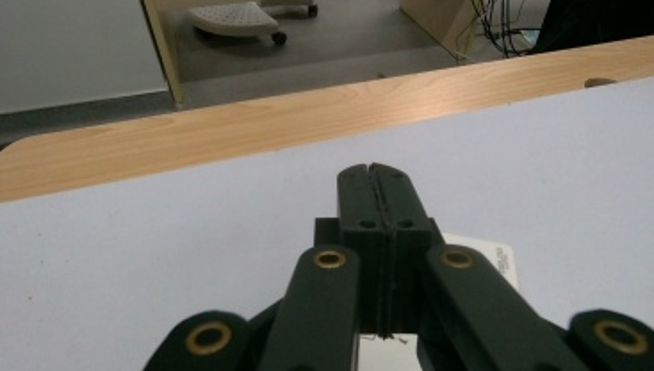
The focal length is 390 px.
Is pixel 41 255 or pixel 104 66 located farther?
pixel 104 66

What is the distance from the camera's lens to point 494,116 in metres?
0.312

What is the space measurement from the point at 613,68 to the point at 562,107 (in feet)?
0.525

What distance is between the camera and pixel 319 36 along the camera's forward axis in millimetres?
1747

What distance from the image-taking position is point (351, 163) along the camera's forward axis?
0.888ft

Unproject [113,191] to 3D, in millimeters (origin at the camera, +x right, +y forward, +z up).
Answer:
(-136, 246, -4)

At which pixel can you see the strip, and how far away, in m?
(503, 259), 0.190 m

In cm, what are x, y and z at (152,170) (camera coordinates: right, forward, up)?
(-13.1, 29.0, 1.1)

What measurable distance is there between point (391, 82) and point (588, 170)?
18.6 cm

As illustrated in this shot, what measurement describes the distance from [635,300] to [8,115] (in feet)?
5.085

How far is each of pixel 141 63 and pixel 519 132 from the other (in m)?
1.226

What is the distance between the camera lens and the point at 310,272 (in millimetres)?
69

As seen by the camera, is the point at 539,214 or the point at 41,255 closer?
the point at 41,255

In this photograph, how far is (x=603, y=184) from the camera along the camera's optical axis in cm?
26.2

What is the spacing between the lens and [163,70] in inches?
49.46

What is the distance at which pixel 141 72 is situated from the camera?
123.4 cm

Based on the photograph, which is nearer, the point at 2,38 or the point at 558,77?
the point at 558,77

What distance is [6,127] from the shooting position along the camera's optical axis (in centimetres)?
121.7
